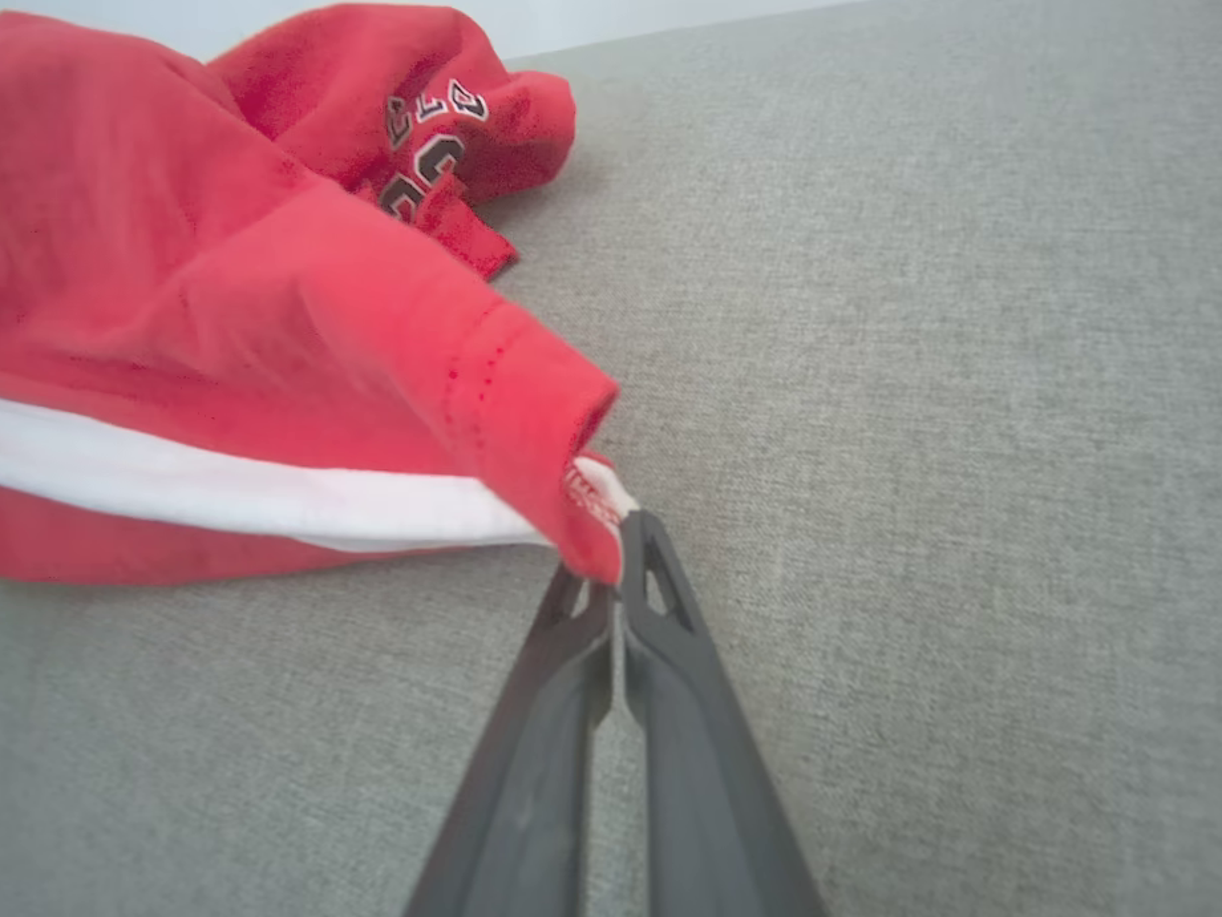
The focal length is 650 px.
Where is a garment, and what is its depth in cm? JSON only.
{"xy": [168, 370], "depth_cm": 13.7}
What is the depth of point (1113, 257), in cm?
14.8
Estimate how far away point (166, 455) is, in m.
0.14
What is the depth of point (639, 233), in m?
0.20
